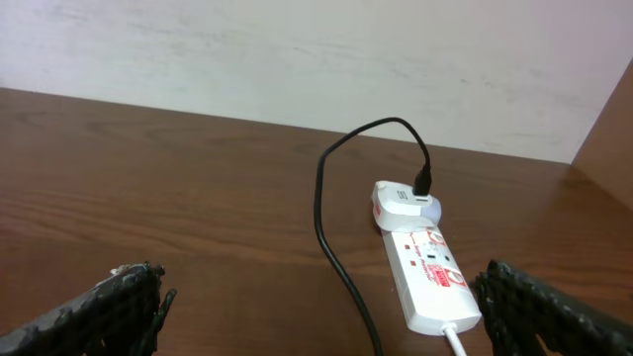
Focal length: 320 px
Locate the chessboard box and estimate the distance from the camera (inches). Not found.
How far left or right of the fingertips is the white adapter at (401,201)? Right 3.6 in.
